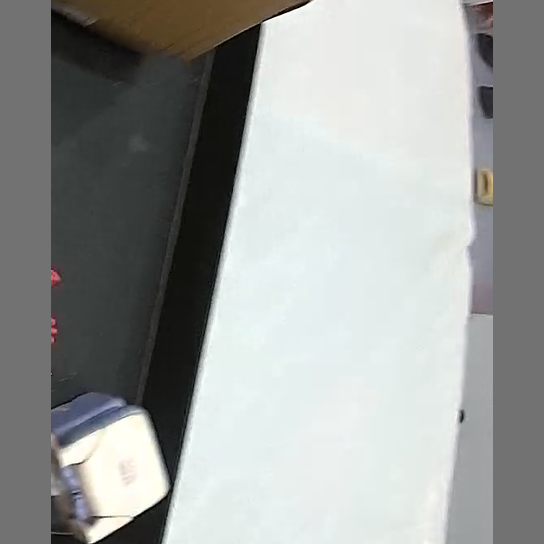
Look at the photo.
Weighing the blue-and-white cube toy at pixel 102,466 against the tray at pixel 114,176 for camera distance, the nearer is the blue-and-white cube toy.
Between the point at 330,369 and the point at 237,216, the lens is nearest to the point at 237,216.
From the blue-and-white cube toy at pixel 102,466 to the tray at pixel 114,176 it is 5.3 in.
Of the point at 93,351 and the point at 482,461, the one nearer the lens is the point at 93,351.
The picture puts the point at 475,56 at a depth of 80.5 in.
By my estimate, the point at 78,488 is 8.2 in from the camera.
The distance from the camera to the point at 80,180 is 10.3 in.
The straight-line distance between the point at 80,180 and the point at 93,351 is 3.0 in.
